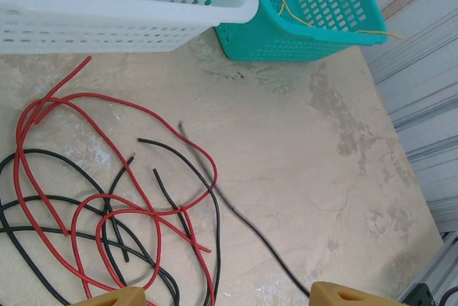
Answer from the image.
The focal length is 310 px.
### Quick question: if the gripper goes left, does it move toward the teal basket @ <273, 35>? Return a boolean.
false

### To reach the teal basket @ <273, 35>, does the white basket @ <11, 27> need to go left or right, judging by the image?
right

### Quick one: is the teal basket @ <273, 35> closer to the lens than the white basket @ <11, 27>, or farther?
farther

### Considering only down and up in the image, which one brings the gripper closer to the teal basket @ <273, 35>?
up

### As seen in this image, should the gripper go up or down to move away from the white basket @ <11, 27>?
down

